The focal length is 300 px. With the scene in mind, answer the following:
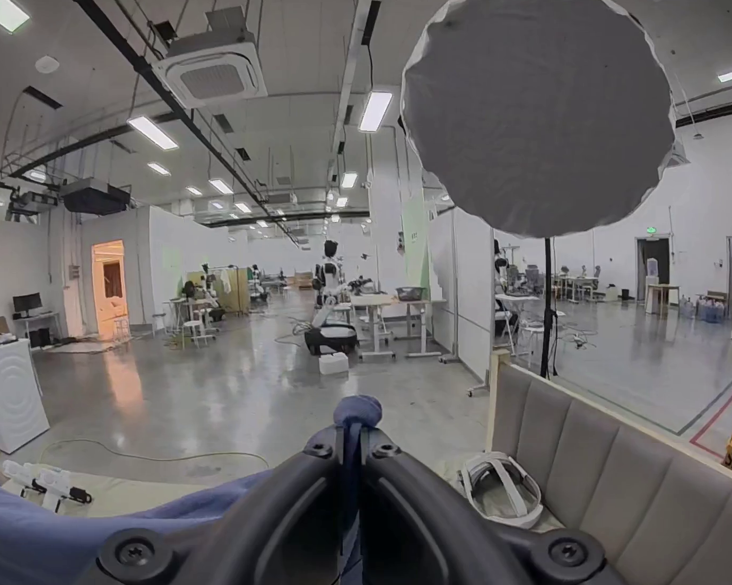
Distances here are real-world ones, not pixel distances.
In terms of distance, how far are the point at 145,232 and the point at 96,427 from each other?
5.25 metres

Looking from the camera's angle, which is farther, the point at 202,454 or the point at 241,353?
the point at 241,353

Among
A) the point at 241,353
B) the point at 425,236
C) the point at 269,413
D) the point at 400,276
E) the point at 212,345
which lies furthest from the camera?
the point at 400,276

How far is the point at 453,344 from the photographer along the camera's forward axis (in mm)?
3530

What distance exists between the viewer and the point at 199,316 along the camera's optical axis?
534.4 centimetres

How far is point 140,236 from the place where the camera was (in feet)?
18.04

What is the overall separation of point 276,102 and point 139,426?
256.60 inches

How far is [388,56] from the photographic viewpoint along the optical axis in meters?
4.39

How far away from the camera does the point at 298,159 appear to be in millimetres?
7401

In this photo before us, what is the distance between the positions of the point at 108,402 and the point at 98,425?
0.63m

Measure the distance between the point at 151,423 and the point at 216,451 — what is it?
86.5cm

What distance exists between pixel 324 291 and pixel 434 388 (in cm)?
196.2

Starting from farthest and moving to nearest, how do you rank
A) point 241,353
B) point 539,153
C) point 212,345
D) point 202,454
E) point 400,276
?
point 400,276
point 212,345
point 241,353
point 202,454
point 539,153

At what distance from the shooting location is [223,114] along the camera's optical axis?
5.71m

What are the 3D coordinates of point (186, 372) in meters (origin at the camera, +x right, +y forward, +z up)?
(-2.335, 3.392, -1.026)

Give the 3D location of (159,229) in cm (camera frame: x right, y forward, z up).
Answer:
(-466.4, 574.1, 149.8)

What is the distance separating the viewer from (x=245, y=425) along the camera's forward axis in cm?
213.9

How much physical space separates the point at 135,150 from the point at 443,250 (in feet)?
23.79

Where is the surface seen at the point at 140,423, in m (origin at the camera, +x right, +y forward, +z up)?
(-1.958, 1.964, -1.125)

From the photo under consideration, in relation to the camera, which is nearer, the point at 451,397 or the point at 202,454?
the point at 202,454

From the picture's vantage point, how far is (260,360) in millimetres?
3877

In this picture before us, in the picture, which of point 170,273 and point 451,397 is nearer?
point 451,397

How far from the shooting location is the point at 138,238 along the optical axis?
549.0 cm
